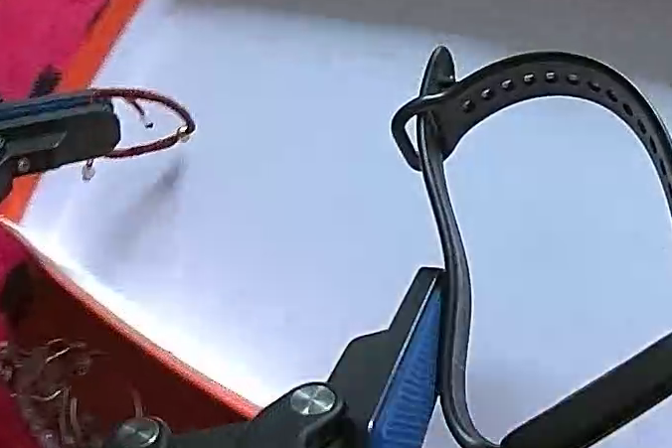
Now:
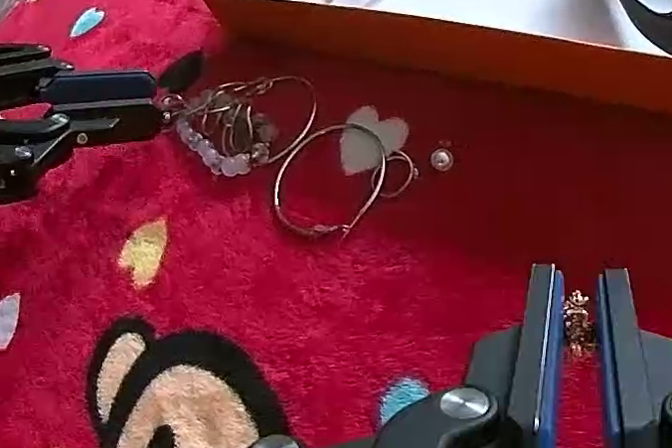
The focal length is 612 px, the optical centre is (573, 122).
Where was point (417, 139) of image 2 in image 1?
out of view
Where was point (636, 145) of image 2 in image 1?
out of view
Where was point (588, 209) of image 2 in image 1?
out of view
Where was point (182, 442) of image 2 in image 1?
out of view
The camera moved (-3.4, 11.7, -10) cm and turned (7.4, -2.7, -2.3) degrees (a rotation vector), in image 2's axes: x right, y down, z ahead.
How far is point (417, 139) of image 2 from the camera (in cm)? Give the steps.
Match in image 1: out of view, so can't triangulate
Depth ≈ 22.5 cm
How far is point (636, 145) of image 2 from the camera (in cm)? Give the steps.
Match in image 1: out of view, so can't triangulate
Depth ≈ 21.1 cm
